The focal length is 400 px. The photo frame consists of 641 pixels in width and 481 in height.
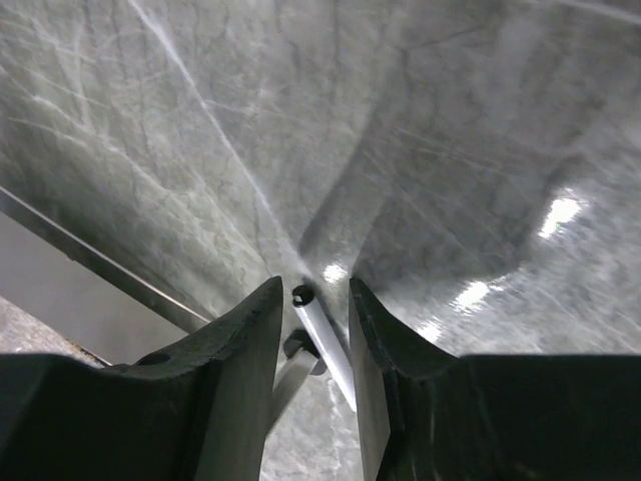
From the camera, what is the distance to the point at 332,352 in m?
0.17

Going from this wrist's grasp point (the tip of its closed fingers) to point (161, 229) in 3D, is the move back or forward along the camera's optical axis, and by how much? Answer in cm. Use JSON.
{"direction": "forward", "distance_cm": 4.0}

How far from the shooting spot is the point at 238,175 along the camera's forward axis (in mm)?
146

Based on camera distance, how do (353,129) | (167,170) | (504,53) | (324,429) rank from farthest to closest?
(324,429) > (167,170) > (353,129) > (504,53)

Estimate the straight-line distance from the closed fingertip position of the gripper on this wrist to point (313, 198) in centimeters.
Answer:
3.5

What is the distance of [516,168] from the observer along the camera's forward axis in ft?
0.33

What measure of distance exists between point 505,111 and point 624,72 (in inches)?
0.91

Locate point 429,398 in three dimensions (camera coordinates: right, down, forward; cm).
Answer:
(1.1, 1.8, 4.4)

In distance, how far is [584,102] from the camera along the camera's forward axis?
8.5cm

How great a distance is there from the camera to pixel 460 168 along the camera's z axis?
106mm

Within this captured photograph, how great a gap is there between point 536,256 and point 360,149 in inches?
2.30

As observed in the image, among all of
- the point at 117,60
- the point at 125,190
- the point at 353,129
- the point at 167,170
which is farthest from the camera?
the point at 125,190

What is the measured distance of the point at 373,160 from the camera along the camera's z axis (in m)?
0.12

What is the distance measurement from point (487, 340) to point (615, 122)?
0.08 metres

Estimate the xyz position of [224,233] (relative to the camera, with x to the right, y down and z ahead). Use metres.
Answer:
(-0.044, -0.002, 0.169)

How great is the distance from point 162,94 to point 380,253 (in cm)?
9.6

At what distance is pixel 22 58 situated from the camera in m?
0.16

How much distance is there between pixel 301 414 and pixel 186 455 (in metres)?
0.18

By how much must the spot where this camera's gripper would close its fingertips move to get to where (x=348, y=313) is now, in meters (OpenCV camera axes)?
(0.013, 0.012, 0.012)

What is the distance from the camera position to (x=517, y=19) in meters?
0.08

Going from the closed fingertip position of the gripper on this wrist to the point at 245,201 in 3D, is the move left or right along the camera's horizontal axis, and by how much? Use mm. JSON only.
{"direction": "left", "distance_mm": 26}

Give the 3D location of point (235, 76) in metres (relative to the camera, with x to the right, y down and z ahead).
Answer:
(-0.029, -0.050, 0.122)

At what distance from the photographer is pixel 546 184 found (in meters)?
0.10

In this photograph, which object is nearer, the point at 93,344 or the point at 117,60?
the point at 117,60

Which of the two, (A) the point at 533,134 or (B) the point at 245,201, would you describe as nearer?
(A) the point at 533,134

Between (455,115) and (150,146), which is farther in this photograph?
(150,146)
